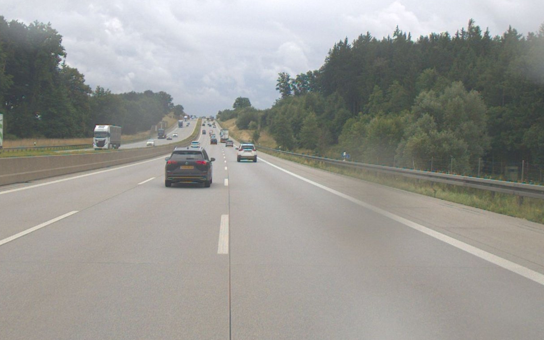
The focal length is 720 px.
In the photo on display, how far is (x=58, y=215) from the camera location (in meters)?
15.6

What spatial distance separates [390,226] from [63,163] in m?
25.9

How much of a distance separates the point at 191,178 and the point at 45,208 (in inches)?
317

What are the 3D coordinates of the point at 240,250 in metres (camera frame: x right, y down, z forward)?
(-0.48, 1.15, 10.85)

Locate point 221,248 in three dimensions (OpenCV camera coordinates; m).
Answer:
(-0.78, 1.13, 10.95)

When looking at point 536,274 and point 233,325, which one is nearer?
point 233,325

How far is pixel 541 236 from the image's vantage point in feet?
43.7

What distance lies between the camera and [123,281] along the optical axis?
26.9ft

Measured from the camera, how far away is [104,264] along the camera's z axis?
9.32m

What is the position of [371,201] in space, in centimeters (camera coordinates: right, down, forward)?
(289, 87, 2106)

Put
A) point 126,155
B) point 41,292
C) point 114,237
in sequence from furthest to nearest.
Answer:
point 126,155 → point 114,237 → point 41,292

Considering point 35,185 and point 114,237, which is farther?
point 35,185

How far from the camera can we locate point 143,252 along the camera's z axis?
1047 cm

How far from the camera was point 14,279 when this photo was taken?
8.15 meters

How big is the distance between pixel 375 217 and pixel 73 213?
6.80 metres

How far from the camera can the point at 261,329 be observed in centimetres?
618

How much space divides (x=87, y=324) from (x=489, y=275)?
5.10 m

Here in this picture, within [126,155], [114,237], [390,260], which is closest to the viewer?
[390,260]

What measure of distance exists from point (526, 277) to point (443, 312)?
249 cm

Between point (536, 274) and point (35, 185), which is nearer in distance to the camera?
point (536, 274)

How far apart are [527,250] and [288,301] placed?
5441 mm

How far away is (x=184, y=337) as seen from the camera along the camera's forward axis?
584cm

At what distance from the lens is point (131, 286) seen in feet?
26.1
